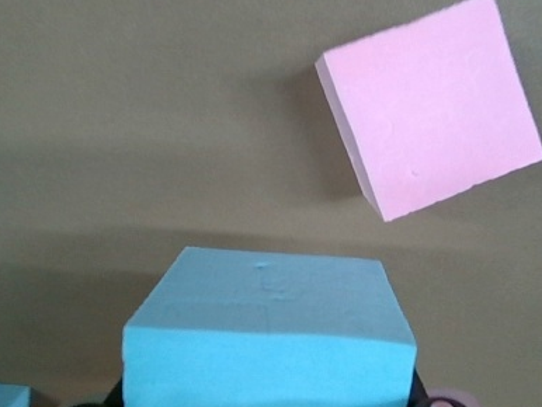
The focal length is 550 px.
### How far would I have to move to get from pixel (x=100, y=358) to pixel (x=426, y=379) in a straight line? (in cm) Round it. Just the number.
15

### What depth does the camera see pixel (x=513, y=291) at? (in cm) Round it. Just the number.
25

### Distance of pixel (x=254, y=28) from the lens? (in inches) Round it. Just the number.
9

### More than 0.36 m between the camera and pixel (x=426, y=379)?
no

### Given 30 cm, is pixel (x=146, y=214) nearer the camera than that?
yes

